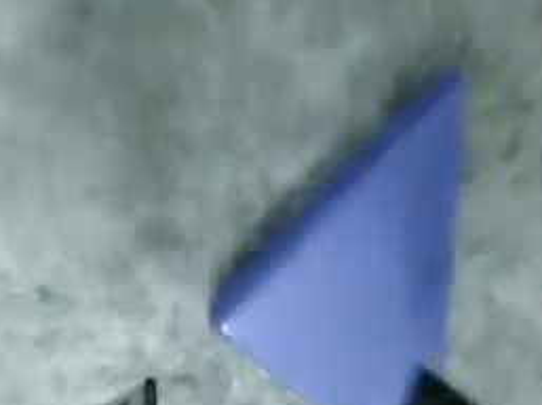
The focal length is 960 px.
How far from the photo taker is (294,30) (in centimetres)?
12.7

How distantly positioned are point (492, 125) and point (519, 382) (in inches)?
1.72

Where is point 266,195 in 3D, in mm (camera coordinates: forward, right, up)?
(135, -1, 1)

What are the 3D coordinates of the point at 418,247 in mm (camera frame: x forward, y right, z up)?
(138, 21, -7)

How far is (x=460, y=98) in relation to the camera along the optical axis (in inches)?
5.14

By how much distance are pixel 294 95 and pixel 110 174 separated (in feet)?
0.089

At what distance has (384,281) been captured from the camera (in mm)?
139

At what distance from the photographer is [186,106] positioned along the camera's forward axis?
0.422 feet

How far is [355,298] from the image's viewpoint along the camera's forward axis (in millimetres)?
139

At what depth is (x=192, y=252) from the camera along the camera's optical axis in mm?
137

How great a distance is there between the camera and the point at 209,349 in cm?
14.3

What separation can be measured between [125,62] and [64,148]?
15 millimetres

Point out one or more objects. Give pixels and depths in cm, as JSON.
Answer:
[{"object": "blue triangle", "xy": [355, 275], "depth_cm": 13.7}]

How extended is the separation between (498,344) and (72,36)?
0.079 metres

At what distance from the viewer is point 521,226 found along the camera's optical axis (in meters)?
0.142
